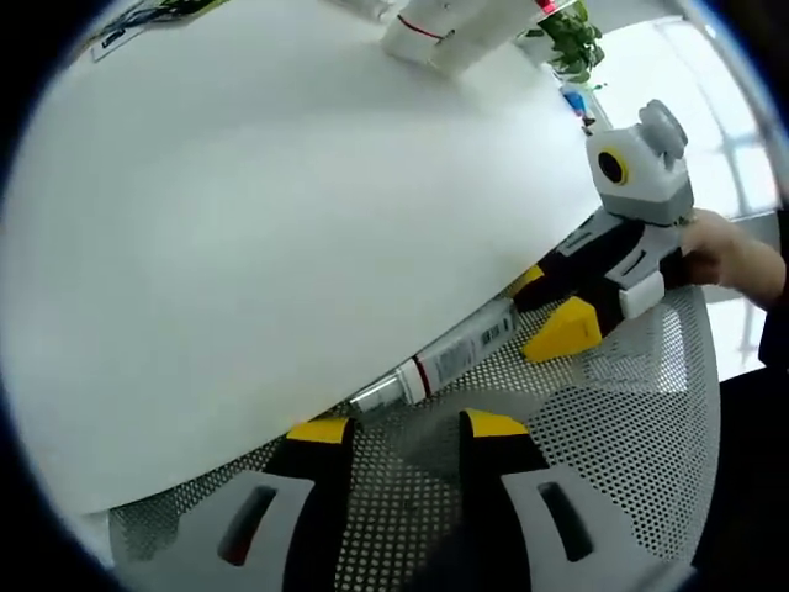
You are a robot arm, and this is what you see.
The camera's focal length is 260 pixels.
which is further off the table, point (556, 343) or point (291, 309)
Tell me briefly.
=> It's point (556, 343).
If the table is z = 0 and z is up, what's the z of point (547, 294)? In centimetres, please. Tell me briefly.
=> Its height is 1.9 centimeters.
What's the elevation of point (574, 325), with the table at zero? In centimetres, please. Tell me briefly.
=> Its height is 5.3 centimeters.
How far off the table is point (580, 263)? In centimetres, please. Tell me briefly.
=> Its height is 4.5 centimeters.
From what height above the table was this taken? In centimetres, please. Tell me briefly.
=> The camera is at 10.1 centimeters.
